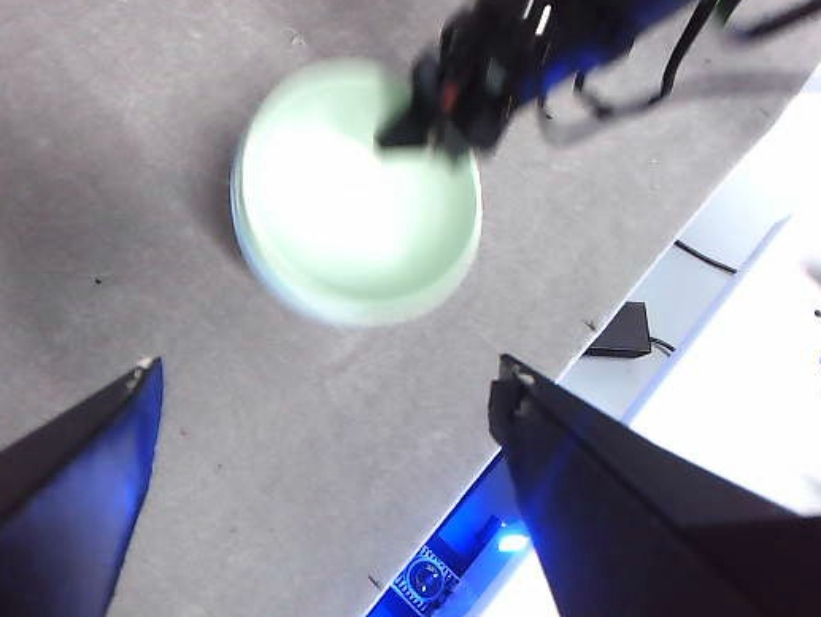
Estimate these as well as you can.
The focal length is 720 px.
How far ahead, along the approach direction, is the top green bowl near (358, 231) from the gripper fingers, in cm? Digits only.
=> 30.3
how far sideways is the top green bowl from the tool tip
Give it in cm.
=> right 1.8
